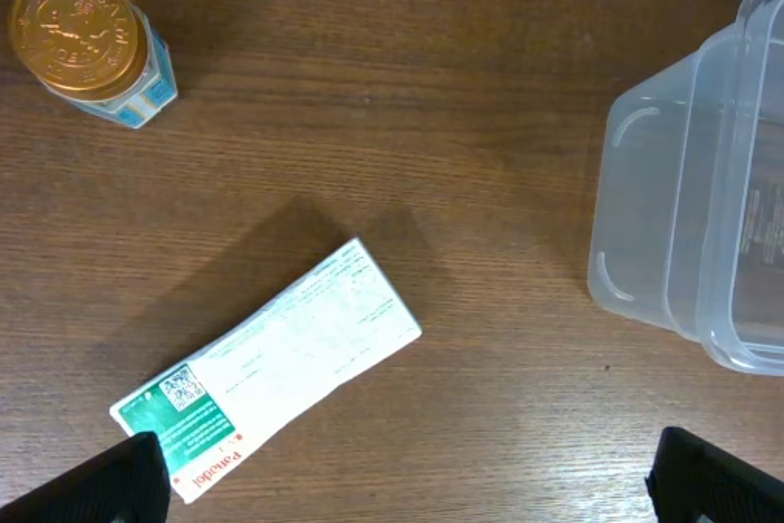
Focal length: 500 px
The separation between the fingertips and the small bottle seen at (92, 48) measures 0.167 meters.
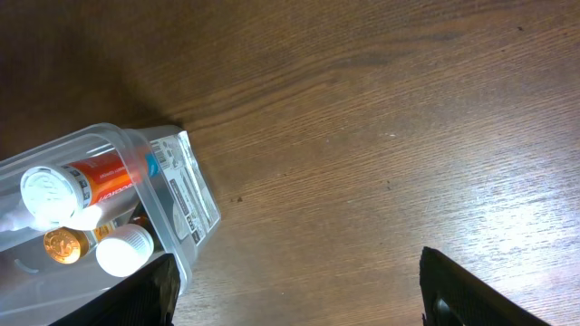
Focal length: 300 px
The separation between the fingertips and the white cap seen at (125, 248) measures 0.139 meters.
